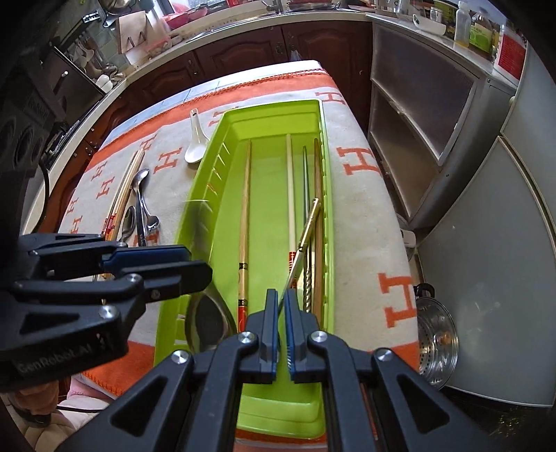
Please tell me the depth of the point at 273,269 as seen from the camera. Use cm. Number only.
17.4
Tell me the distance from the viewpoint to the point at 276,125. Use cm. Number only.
23.3
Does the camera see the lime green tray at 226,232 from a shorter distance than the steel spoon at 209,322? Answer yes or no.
no
